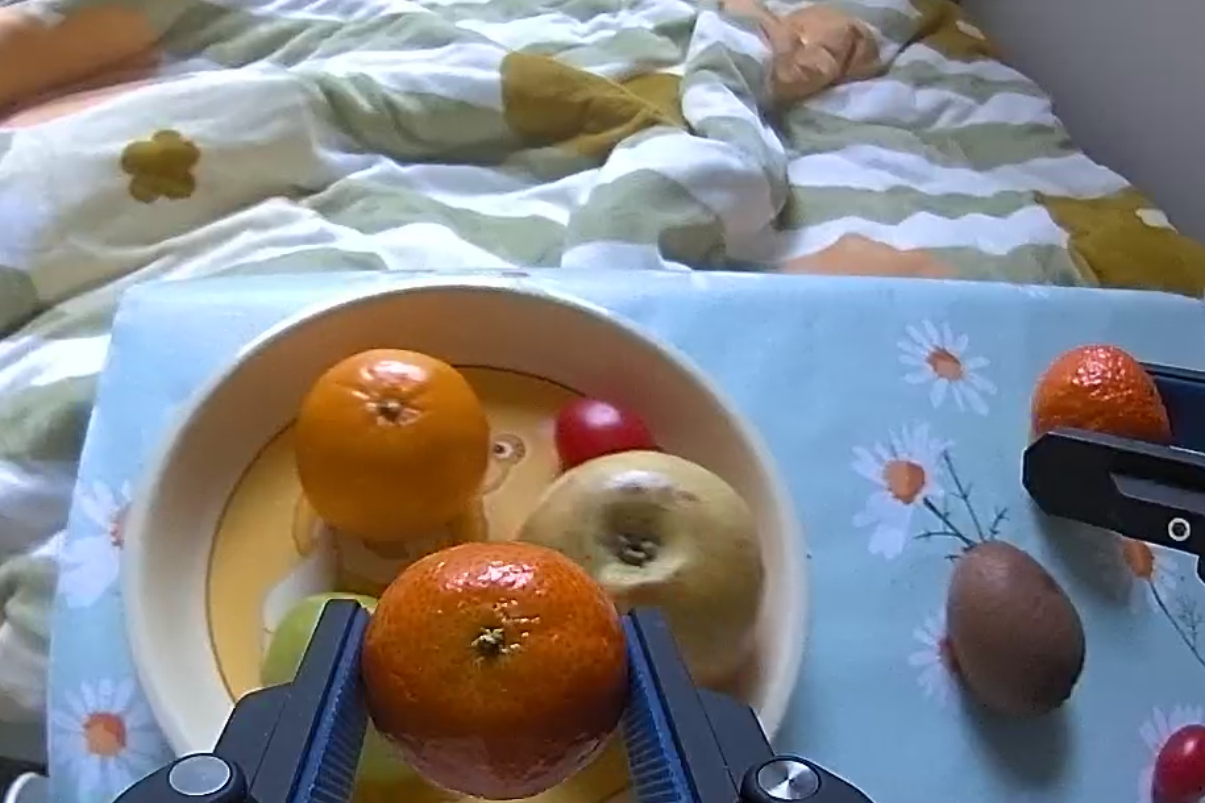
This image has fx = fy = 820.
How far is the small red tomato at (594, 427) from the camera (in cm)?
27.3
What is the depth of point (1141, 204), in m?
0.62
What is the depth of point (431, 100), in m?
0.66
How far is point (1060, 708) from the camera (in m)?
0.24
